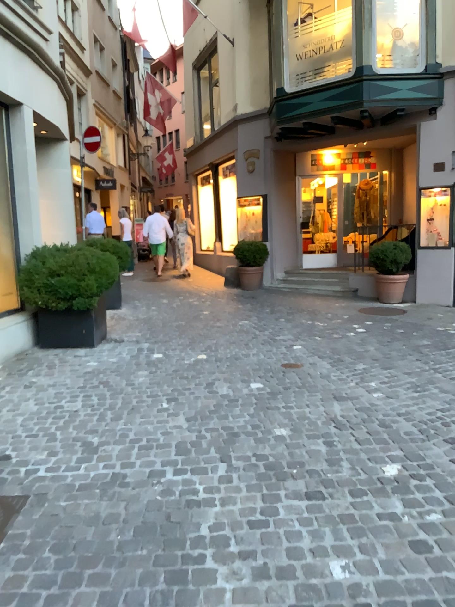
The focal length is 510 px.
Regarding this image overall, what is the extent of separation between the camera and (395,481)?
2.60 meters

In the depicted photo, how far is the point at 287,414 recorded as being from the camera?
3521mm

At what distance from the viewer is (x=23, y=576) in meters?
1.92

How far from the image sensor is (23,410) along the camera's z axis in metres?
3.67

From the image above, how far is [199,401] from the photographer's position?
3.83m

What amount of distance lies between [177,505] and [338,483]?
821mm

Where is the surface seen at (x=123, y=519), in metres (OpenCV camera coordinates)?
(-0.47, 1.00, 2.30)

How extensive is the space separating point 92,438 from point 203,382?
129cm

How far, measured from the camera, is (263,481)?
8.56 feet

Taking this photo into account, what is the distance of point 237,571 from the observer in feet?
6.36

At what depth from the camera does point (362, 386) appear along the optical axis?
4.10 m

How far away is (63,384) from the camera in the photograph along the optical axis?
4.20m

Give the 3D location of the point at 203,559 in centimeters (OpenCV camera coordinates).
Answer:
(-9, 104, 202)

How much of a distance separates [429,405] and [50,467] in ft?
8.52

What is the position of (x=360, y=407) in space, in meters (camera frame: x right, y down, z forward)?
(0.96, 0.80, 3.65)

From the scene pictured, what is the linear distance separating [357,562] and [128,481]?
121 cm
